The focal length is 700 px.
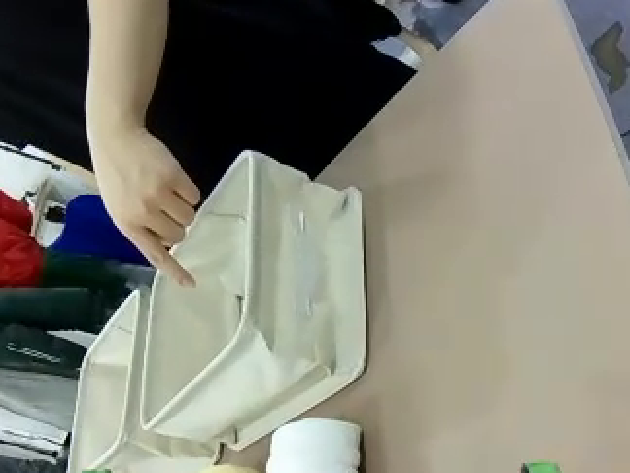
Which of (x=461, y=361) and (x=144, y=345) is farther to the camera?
(x=144, y=345)

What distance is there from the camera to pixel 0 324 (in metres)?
2.005

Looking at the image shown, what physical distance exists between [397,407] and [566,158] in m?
0.249

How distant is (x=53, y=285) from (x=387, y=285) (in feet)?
6.499

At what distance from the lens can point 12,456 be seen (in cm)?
352.7

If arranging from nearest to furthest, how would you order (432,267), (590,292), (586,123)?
(590,292)
(586,123)
(432,267)

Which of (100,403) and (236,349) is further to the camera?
(100,403)

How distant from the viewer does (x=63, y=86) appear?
2.619 feet

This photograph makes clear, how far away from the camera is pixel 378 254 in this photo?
686 mm

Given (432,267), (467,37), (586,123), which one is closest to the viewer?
(586,123)

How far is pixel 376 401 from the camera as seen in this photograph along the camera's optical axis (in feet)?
2.013

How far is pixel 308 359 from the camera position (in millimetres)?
620

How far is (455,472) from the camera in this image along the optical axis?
50.0 cm

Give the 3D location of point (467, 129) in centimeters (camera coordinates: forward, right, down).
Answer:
(62.8, 13.7, -9.8)

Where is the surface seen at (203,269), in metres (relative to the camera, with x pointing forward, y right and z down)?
(0.883, -0.140, 0.040)

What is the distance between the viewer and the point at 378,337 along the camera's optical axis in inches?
25.21

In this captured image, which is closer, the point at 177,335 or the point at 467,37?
the point at 467,37

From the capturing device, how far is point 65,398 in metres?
1.990

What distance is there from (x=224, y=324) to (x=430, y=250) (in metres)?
0.368

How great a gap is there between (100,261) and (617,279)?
2.269 meters

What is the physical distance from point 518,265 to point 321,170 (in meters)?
0.442

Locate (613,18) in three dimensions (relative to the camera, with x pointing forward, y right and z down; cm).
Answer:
(162.3, 74.1, -56.0)

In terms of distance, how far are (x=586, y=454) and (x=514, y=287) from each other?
14.5 cm
